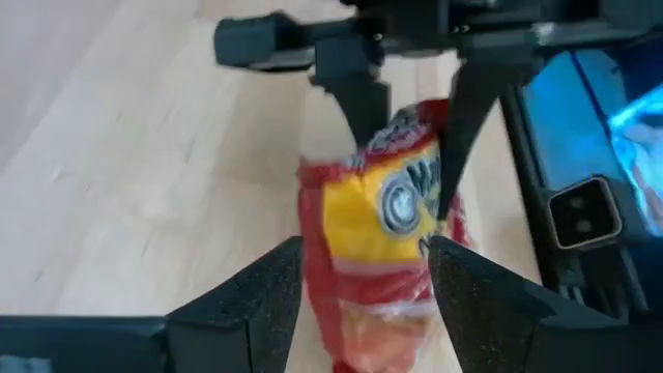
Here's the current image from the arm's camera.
(1) What's the lateral misalignment of the packet at (383, 219) relative to the jaws?
Solution: Right 0.7 centimetres.
(2) Vertical misalignment, gripper frame, to the packet at (383, 219): how much and which way?
Solution: Up 0.6 centimetres.
(3) Estimate how much forward motion is left before the fingertips draw level with the packet at (383, 219).
Solution: 0.9 centimetres.
